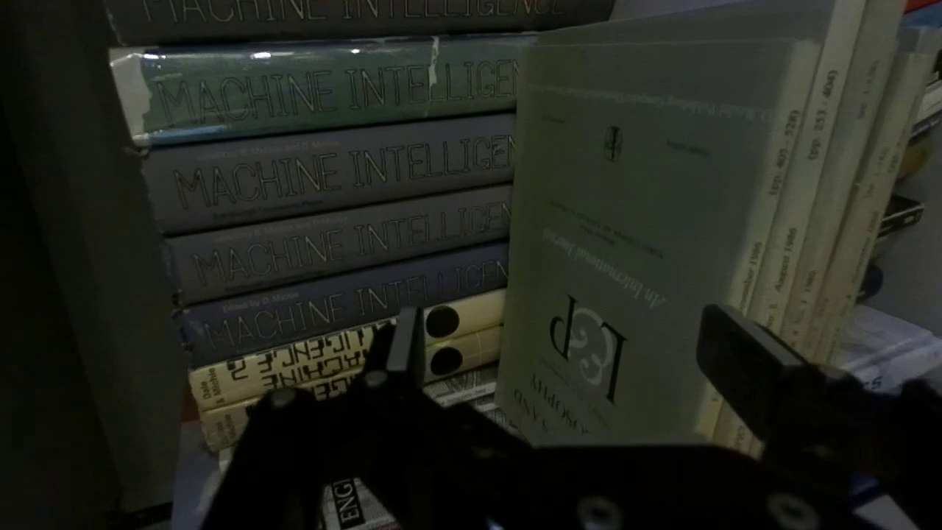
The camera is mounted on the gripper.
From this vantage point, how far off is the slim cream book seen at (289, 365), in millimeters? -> It's 304 millimeters away.
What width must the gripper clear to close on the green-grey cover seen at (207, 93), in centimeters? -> Best guess: 4.1 centimeters.
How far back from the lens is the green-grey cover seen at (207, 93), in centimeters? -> The depth is 23.1 centimeters.
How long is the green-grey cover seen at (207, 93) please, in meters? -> It comes to about 0.193 meters.
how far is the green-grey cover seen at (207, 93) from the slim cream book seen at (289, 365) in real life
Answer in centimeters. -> Best guess: 15.8 centimeters.
